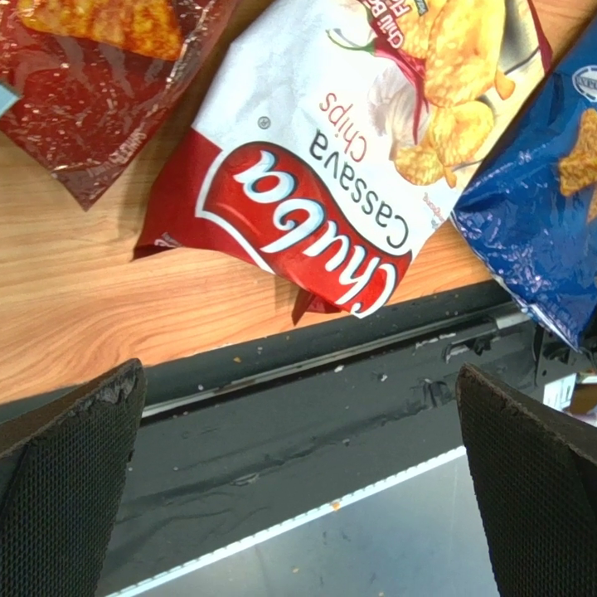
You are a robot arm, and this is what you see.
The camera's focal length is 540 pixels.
Splitting the image down the middle and listing items per half, on which half's list, right or left, does the red bag located at column 100, row 92 not appear?
Answer:
right
If the gripper is at the image centre, which way, left or right, must it move in the image to get away from the red bag located at column 100, row 92?
Answer:
right
